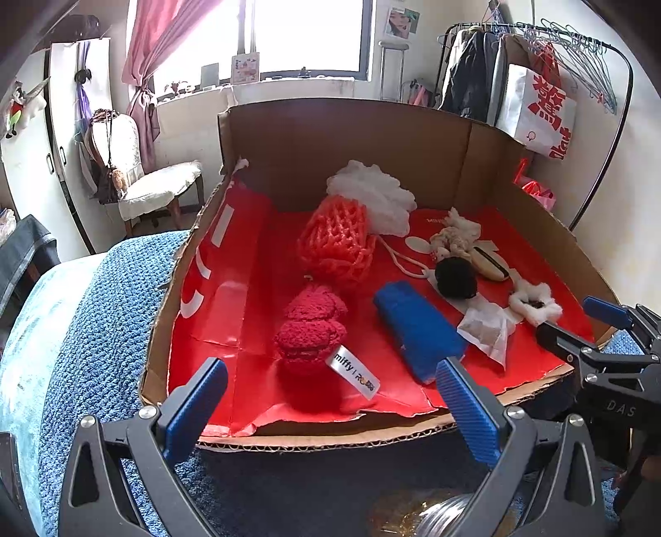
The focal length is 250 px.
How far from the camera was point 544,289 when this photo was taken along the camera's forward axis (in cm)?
19.6

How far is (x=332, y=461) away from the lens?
119 mm

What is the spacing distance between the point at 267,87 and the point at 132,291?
1.623 m

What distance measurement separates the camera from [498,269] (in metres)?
0.224

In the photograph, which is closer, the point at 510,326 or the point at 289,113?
the point at 510,326

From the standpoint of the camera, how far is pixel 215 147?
140.3cm

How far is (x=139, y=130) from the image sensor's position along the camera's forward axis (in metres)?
1.122

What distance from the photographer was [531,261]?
0.780ft

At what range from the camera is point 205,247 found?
0.567ft

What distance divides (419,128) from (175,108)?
179.9 centimetres

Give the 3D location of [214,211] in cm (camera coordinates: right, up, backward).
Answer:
(-9.7, 6.2, -18.8)

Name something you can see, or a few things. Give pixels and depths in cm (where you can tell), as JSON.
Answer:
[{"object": "cardboard tray", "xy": [356, 438], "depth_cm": 10.1}, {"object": "black pompom", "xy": [457, 276], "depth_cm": 19.2}, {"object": "orange net sponge", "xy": [336, 240]}, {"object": "blue folded cloth", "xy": [417, 329], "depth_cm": 16.3}, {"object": "glass jar", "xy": [437, 516]}, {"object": "white fluffy scrunchie", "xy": [534, 300], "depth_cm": 19.5}]

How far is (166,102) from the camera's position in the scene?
1.107 metres

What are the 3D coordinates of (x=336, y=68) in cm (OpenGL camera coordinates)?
(3.1, 141.8, -119.2)

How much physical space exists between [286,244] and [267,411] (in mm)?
166

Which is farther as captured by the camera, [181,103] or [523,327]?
[181,103]

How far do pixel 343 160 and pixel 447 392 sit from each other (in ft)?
0.820

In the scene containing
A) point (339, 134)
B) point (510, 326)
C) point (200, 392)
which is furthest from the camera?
point (339, 134)
